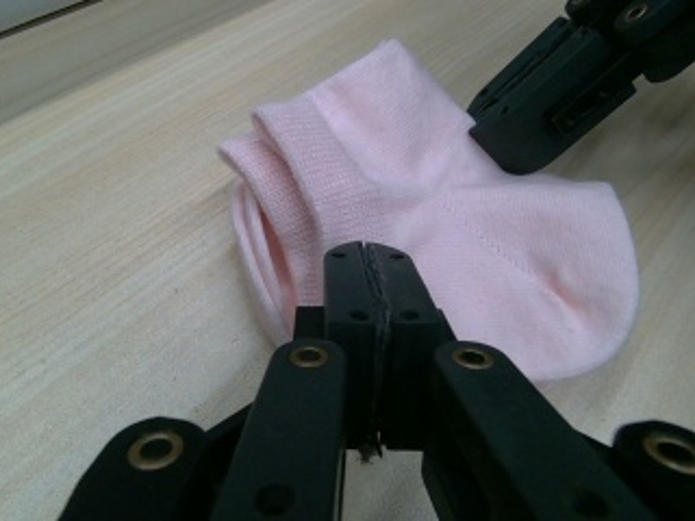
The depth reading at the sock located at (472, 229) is 11.2 centimetres.
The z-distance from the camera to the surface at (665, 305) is 14.0 centimetres.
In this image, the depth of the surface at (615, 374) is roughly 12.5 centimetres.
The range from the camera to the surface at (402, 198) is 11.2 centimetres.
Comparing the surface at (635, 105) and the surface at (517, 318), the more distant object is the surface at (635, 105).
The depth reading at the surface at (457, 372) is 6.0 centimetres.
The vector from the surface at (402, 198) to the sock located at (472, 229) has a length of 1.8 centimetres.
